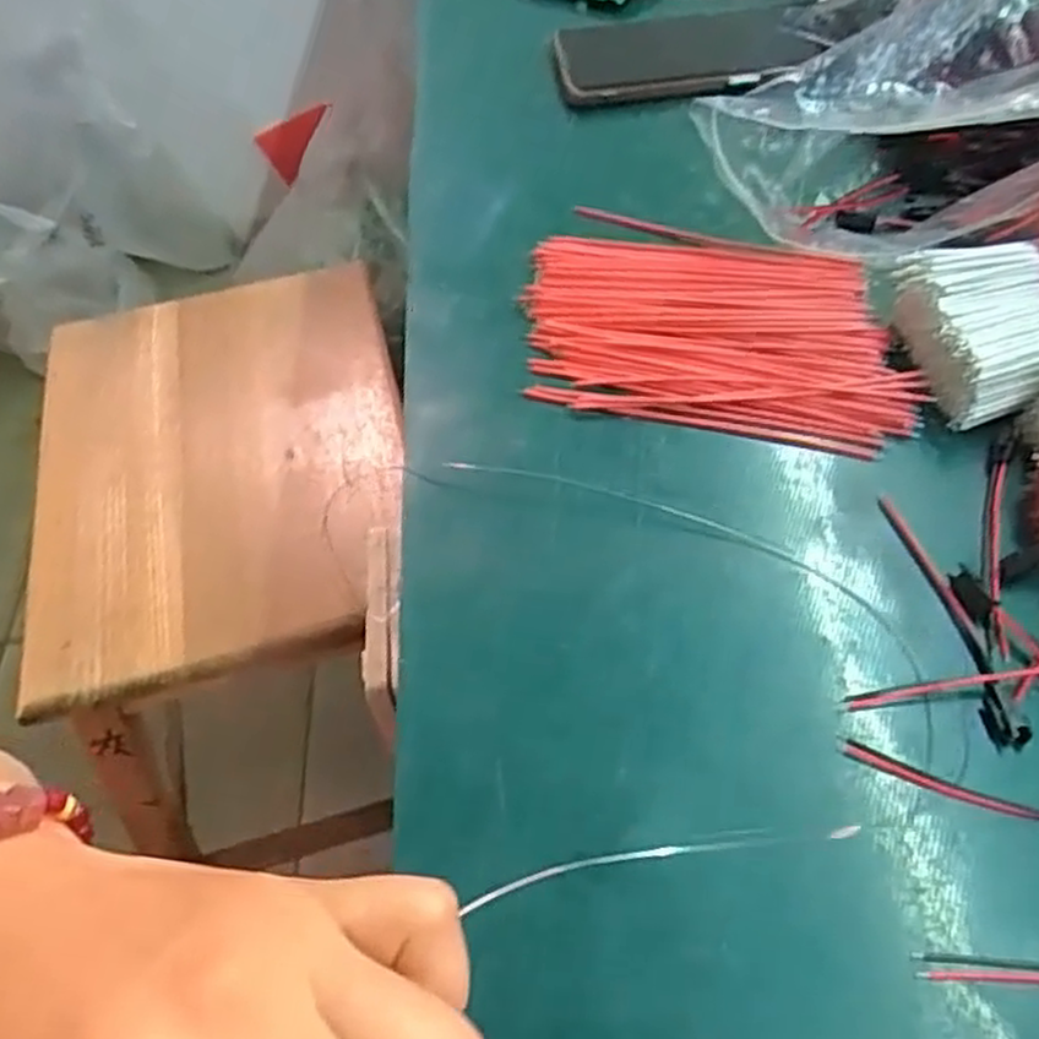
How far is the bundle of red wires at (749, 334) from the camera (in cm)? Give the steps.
Edge pixels: (525, 309), (918, 375)
Actual size ≈ 17.4 cm
Size in pixels = √((918 − 525)² + (375 − 309)²) = 399 px
Focal length ≈ 940 px
Depth = focal length × actual size / size in pixels = 940 × 17.4 / 399 = 41.0 cm
